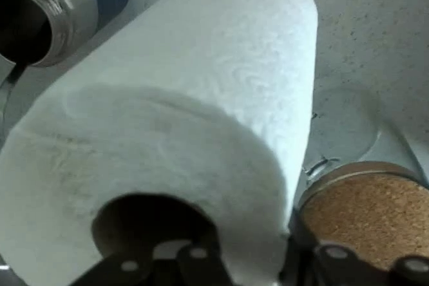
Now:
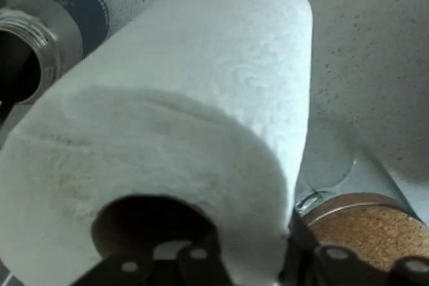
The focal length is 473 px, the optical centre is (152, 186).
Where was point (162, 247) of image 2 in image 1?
moved
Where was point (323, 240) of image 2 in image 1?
[330, 208]
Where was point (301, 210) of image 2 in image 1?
[310, 178]
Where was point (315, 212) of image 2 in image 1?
[323, 179]
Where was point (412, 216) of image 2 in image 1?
[424, 186]
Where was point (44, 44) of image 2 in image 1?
[57, 9]
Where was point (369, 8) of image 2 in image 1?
out of view
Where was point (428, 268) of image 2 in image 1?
on the gripper
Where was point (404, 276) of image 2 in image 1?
on the gripper
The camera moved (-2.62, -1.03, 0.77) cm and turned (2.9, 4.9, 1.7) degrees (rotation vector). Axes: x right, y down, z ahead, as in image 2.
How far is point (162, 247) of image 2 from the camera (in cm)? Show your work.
Match in image 1: it moved, so can't triangulate
Estimated depth ≈ 15.3 cm
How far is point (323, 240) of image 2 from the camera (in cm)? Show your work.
Match in image 1: (330, 208)
Lens distortion: small
Corrected for the turn = (330, 208) rotated by (-2.9, -4.9, -1.7) degrees = (287, 227)
Disparity in x = 287 - 323 = -36 px
Pixels from centre = 287 - 152 = 135 px
Depth = (focal length × move right - pixels from centre × move ahead) / disparity = (473 × (-2.62) - 135 × 0.77) / (-36) = (-1239.26 - 103.95) / (-36) = -1343.21 / (-36) = 37.3 cm
